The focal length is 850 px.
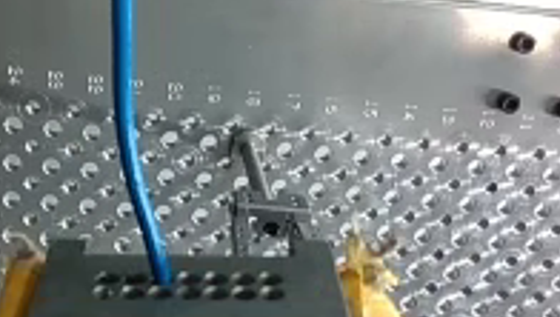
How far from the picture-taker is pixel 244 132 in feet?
1.49

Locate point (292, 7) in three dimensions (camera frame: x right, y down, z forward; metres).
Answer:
(0.006, -0.074, 0.433)

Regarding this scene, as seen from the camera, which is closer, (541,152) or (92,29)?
(92,29)

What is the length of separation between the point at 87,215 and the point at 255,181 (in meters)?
0.10

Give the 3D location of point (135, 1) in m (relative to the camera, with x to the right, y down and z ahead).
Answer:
(-0.071, -0.077, 0.424)

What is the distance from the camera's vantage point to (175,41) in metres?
0.43

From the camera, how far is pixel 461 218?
487 millimetres

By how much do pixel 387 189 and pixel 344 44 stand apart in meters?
0.09

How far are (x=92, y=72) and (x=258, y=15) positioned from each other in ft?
0.29

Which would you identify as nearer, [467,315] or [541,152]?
[541,152]

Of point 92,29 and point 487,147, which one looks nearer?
point 92,29

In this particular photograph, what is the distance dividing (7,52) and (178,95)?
0.289ft

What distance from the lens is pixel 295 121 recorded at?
17.90 inches

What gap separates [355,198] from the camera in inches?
18.79

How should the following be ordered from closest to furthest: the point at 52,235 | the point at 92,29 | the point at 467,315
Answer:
the point at 92,29 < the point at 52,235 < the point at 467,315

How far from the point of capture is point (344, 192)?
0.47 m

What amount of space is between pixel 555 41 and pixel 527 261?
0.12 meters

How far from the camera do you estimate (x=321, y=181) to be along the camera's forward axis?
0.47 metres

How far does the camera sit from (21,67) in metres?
0.42

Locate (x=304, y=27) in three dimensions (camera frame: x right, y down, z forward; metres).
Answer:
(0.012, -0.065, 0.437)

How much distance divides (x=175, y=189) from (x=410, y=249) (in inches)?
5.46

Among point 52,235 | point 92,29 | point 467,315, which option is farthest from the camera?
point 467,315

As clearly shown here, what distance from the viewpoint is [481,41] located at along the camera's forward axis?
45.4 centimetres
